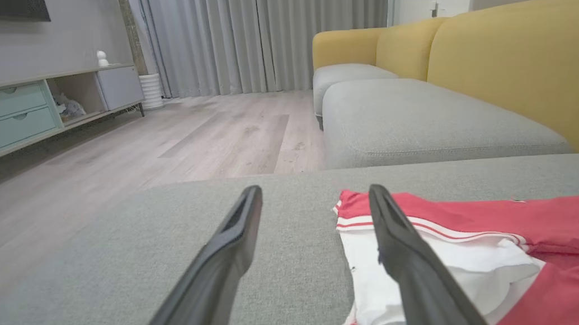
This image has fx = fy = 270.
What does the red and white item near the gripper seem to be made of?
It seems to be made of fabric.
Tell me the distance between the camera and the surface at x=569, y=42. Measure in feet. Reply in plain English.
Roughly 2.0 feet from the viewpoint.
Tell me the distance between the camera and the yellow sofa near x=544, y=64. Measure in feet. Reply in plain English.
The depth is 2.3 feet.
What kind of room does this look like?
It looks like a living room.
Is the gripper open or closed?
It is open.
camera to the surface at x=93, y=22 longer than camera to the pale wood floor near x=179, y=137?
Yep.
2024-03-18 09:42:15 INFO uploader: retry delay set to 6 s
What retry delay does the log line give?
The retry delay is 6 s.
